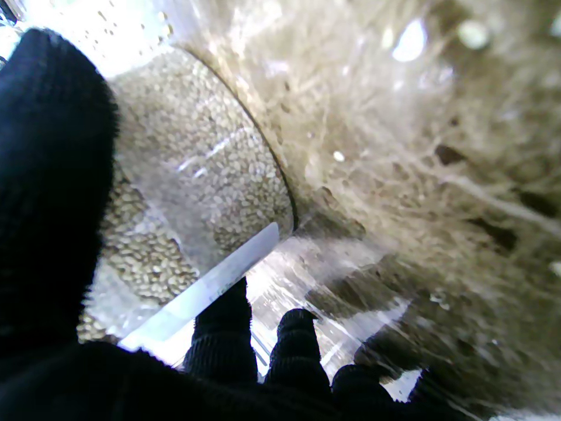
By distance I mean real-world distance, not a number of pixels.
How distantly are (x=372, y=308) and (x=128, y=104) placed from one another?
9.4cm

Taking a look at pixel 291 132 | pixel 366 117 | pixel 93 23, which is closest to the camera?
pixel 366 117

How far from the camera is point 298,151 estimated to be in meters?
0.083

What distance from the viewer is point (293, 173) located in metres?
0.094

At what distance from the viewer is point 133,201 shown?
77 mm

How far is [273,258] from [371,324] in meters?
0.063

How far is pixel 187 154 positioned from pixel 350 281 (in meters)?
0.066

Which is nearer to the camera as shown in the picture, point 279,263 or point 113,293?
point 113,293

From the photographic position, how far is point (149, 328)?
0.082m

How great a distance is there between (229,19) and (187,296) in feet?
0.229

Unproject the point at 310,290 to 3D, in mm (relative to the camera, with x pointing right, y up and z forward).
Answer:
(14, -37, 146)

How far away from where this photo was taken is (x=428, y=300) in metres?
0.077

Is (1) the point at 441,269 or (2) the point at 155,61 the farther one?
(2) the point at 155,61

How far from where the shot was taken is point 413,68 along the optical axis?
46mm

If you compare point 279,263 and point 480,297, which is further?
point 279,263

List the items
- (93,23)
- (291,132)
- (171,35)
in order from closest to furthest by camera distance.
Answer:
(291,132)
(171,35)
(93,23)

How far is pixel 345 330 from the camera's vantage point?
144mm

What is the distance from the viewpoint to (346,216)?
8.3 cm

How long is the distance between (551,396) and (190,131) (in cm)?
10.1

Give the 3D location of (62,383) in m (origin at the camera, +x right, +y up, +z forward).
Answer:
(-0.031, -0.025, 0.045)

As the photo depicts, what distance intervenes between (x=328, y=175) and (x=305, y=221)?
3.0 cm

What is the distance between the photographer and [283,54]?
2.58 inches

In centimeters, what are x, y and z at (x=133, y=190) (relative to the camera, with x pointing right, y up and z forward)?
(-3.5, 0.5, 7.7)
